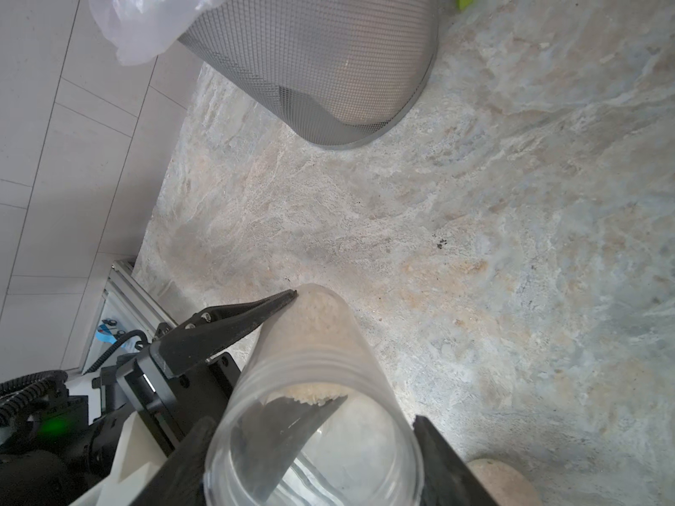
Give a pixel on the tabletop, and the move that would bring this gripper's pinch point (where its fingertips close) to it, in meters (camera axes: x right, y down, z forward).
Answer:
(486, 219), offset (0.171, -0.089, 0.244)

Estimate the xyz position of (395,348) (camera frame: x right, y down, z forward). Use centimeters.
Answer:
(7.0, 11.3, 35.9)

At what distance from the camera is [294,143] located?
440 mm

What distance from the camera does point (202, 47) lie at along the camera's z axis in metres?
0.212

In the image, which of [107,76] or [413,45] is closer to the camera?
[413,45]

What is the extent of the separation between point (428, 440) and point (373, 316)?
0.965 ft

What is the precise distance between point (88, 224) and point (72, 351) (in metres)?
0.315

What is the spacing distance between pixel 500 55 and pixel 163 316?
2.083 ft

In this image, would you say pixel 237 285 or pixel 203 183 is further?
pixel 203 183

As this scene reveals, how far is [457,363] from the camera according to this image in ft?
1.090

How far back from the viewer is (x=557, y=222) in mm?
312

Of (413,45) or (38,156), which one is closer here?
(413,45)

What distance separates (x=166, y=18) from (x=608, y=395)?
1.439 ft

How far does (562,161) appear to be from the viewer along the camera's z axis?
0.315 metres

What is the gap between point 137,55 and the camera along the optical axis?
17.5cm

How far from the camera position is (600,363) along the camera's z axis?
28.9cm

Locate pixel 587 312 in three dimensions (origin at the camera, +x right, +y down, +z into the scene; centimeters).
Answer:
(23.7, 5.4, 29.7)

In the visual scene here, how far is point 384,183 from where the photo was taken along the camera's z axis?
382mm
